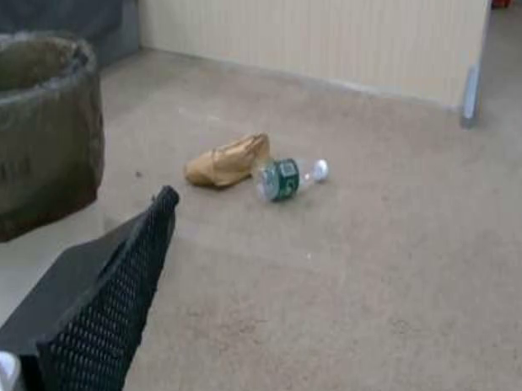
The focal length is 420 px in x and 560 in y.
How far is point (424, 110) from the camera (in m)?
1.36
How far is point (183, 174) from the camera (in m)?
0.92
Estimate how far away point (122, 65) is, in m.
1.43
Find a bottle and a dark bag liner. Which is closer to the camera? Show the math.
Bottle: at (279, 178), depth ≈ 83.9 cm
Dark bag liner: at (9, 127), depth ≈ 44.2 cm
Comparison: 44.2 < 83.9
Answer: dark bag liner
